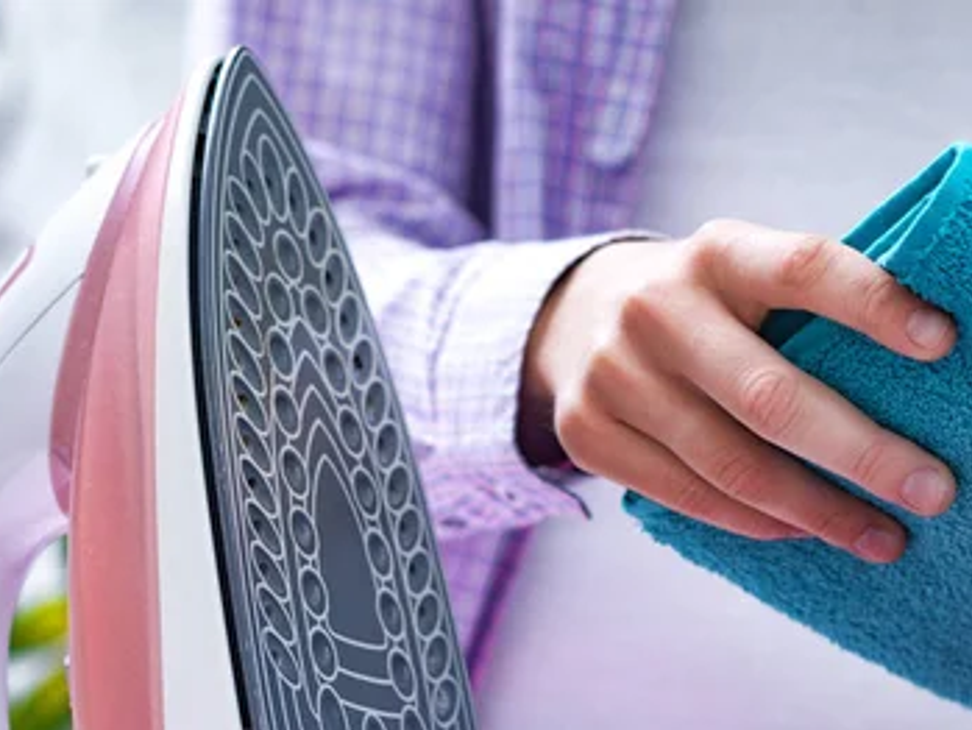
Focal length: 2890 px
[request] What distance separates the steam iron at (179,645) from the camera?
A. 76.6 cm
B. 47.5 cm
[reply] A.
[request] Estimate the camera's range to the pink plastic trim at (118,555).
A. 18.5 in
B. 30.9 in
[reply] B.
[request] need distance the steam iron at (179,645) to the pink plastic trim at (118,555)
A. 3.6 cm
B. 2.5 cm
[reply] A.
